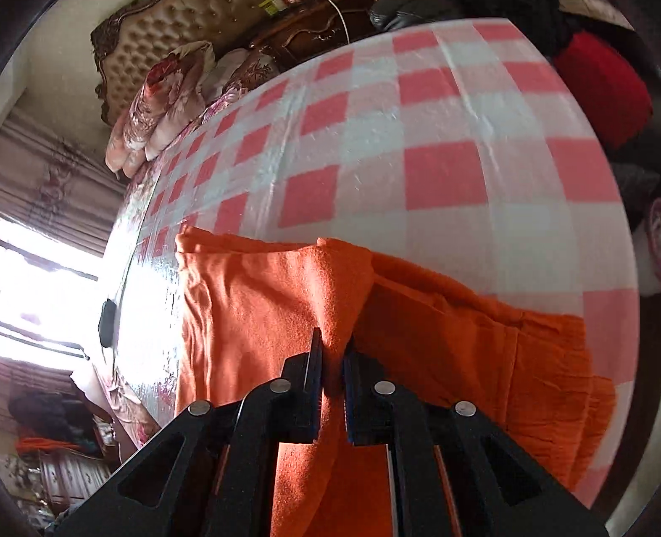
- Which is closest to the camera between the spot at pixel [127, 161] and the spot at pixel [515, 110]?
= spot at pixel [515, 110]
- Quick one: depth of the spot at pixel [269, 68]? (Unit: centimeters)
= 84.0
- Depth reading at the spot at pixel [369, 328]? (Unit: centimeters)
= 13.2
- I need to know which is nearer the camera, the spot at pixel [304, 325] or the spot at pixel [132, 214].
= spot at pixel [304, 325]
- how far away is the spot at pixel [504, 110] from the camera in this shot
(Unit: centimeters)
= 14.2
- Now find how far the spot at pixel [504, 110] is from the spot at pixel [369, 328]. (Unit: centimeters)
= 19.6
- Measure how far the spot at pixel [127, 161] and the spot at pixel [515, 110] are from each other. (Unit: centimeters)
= 223.5
